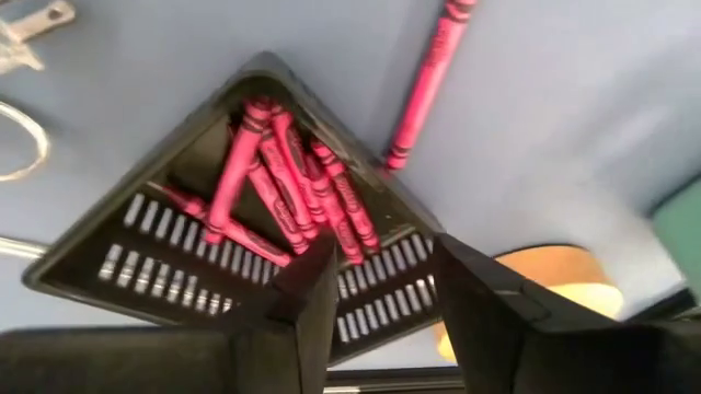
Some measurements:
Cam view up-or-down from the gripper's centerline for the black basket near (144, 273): down
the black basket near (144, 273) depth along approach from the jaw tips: 3.0 cm
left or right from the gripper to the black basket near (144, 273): left
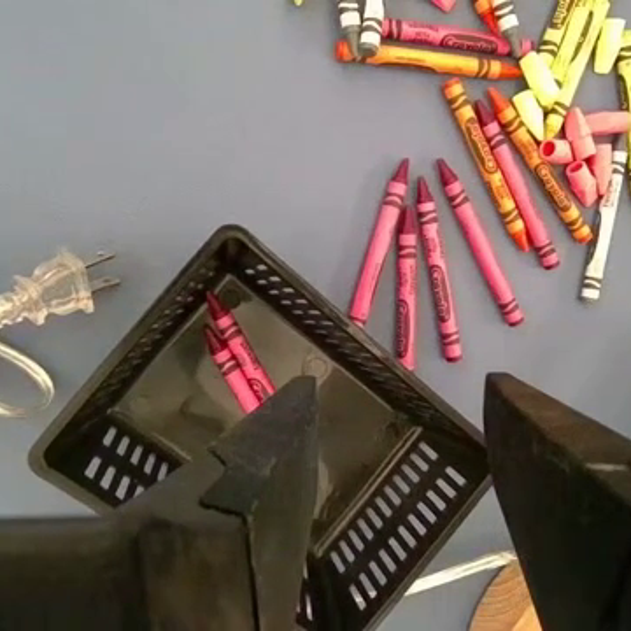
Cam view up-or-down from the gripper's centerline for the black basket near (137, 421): down
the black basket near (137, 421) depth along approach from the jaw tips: 12.6 cm
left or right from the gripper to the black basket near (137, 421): left
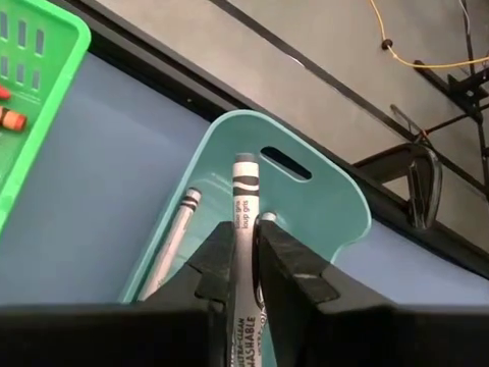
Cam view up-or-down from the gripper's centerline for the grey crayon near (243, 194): up
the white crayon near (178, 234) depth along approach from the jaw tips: 1.6 cm
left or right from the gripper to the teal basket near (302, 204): right
